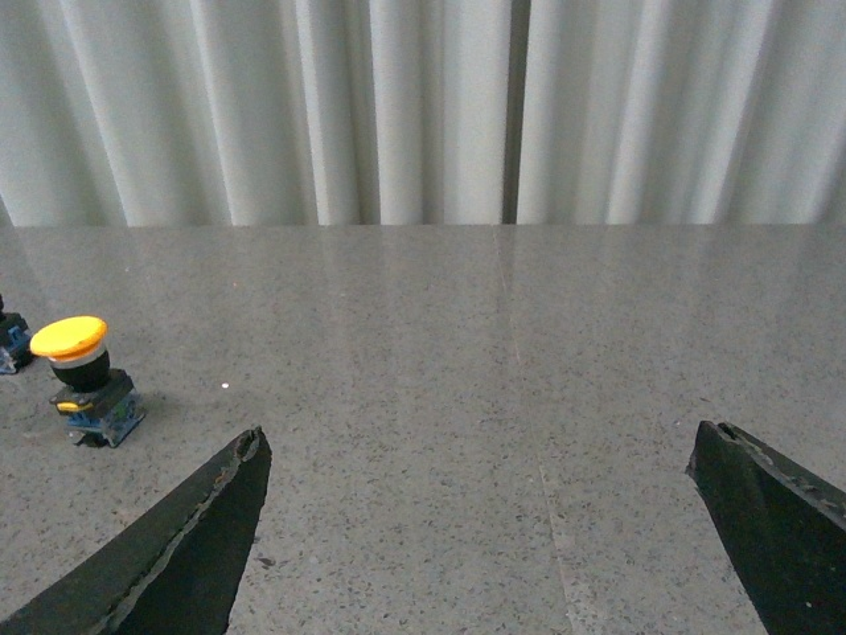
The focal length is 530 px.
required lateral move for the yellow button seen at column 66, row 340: left
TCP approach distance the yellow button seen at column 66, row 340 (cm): 17.7
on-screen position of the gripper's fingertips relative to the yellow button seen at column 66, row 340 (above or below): below
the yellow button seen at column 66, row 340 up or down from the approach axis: down
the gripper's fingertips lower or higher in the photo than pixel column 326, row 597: higher
